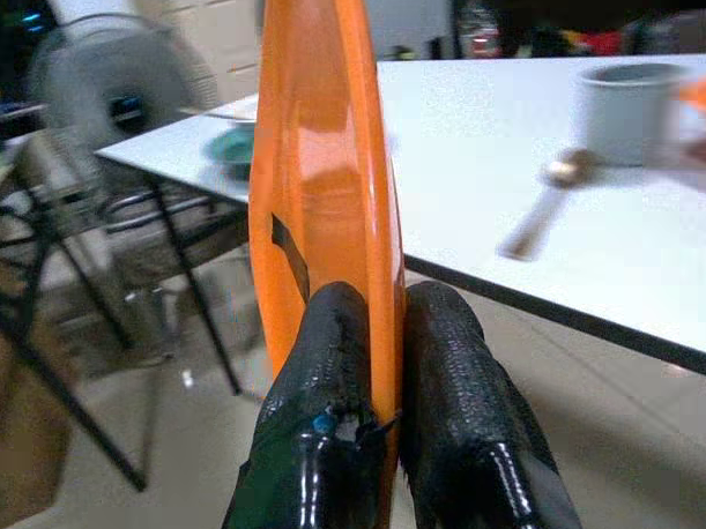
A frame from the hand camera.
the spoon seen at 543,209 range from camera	40cm
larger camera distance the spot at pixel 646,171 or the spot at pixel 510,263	The spot at pixel 646,171
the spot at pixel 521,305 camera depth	32cm
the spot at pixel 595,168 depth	45cm
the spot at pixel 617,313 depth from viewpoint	28cm
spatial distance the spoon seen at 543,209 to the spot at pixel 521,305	12cm
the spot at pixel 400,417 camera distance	7cm
